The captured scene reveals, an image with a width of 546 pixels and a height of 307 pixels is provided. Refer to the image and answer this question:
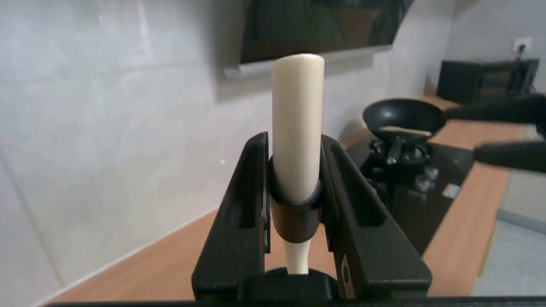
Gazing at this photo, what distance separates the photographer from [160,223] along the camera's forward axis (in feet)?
2.280

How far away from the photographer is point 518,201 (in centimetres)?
133.0

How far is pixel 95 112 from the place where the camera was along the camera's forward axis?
1.702ft

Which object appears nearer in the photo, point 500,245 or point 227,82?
point 227,82

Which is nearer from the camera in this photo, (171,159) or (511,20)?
(171,159)

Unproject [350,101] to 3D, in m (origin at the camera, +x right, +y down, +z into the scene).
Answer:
(0.283, -0.206, 1.016)

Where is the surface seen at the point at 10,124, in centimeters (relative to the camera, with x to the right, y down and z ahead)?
(-41.5, -5.2, 43.5)

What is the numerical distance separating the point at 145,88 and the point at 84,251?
366mm

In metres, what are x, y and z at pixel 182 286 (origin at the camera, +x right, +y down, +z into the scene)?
(-0.171, 0.248, 0.529)

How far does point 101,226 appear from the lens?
1.939 ft

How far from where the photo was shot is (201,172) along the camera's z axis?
29.54 inches

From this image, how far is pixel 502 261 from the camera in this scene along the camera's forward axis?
1.257 meters

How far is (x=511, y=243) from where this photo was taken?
1.330m

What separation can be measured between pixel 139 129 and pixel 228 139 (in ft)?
0.819

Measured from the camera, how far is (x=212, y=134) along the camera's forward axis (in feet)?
2.420

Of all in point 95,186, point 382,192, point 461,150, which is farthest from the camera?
point 461,150

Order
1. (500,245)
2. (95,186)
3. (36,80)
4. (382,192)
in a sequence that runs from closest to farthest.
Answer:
(36,80) < (95,186) < (382,192) < (500,245)

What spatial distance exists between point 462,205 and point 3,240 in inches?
36.34

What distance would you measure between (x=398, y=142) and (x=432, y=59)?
38.60 inches

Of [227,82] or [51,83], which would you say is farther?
[227,82]

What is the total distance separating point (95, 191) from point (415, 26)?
54.05 inches

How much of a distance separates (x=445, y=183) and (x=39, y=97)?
89.9 centimetres

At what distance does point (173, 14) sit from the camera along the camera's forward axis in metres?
0.574
